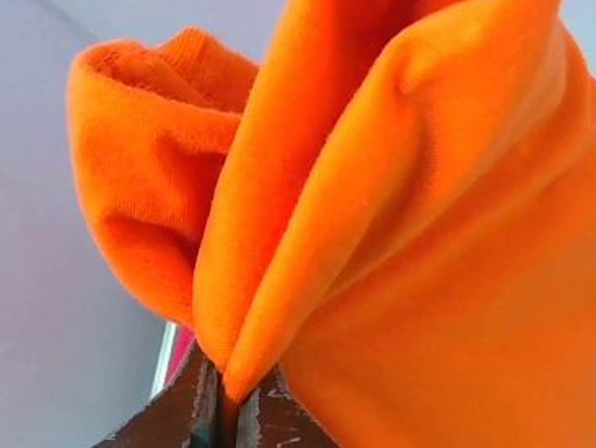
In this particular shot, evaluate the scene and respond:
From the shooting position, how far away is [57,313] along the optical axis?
1.391 feet

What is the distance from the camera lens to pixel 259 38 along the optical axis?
15.74 inches

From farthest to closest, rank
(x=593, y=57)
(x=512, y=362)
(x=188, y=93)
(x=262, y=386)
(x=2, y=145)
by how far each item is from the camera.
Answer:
(x=2, y=145) > (x=593, y=57) > (x=512, y=362) > (x=188, y=93) > (x=262, y=386)

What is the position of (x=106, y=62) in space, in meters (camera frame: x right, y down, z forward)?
(-0.037, -0.031, 0.124)

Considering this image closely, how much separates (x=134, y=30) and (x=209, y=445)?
38.6cm

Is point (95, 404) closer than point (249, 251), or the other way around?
point (249, 251)

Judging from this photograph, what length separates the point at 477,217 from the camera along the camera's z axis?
5.90 inches

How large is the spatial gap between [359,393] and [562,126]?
0.260ft

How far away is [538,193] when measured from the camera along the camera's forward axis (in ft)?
0.52

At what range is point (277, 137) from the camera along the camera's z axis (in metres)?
0.12

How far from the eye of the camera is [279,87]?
4.60 inches

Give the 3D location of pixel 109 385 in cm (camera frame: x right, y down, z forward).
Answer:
(-14.1, 12.1, 46.2)

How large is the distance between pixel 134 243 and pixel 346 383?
58 mm

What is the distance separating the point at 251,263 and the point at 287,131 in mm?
25

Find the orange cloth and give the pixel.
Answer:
[432,240]

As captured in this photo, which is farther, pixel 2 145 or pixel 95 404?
pixel 95 404

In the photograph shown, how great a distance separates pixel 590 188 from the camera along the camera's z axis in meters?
0.17

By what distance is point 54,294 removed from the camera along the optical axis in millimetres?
421
